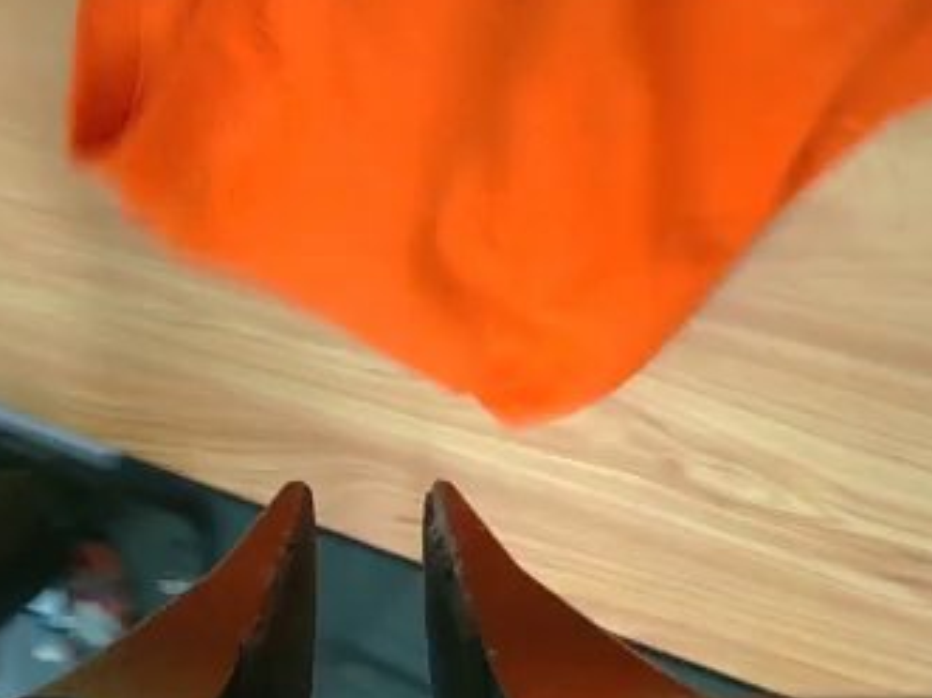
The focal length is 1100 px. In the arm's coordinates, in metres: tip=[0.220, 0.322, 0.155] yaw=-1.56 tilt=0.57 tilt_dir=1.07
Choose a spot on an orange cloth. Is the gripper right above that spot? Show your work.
Orange cloth: pixel (468, 46)
Spot straight below the gripper: (684, 137)
Offset right in the image ≈ -0.057 m
Offset up in the image ≈ 0.013 m
Image right, in the arm's axes = (cos(yaw), sin(yaw)) = (cos(-1.56), sin(-1.56)) = (0.011, -1.000)
Image up, in the arm's axes = (-sin(yaw), cos(yaw)) = (1.000, 0.011)
Move = offset right · image right + offset up · image up = -0.057 · (0.011, -1.000) + 0.013 · (1.000, 0.011) = (0.012, 0.057) m
Goal = tip + move = (0.220, 0.322) + (0.012, 0.057) = (0.232, 0.379) m
Distance to move = √(0.012² + 0.057²) = 0.058 m
Lined up (within 0.02 m)? 0.058 ≥ 0.02, so no
